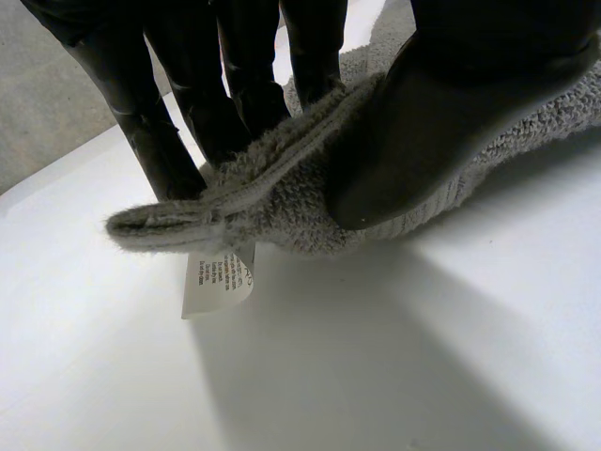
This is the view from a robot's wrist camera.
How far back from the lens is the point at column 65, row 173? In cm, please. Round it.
Around 53 centimeters.
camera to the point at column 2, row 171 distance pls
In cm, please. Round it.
Around 57 centimeters.
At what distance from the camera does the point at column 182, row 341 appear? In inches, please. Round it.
Around 9 inches.
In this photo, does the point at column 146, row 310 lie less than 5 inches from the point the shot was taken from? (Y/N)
N.
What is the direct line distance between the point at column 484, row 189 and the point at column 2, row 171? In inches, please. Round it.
Around 27 inches.
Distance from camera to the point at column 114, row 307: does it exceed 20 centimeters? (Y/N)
Y.
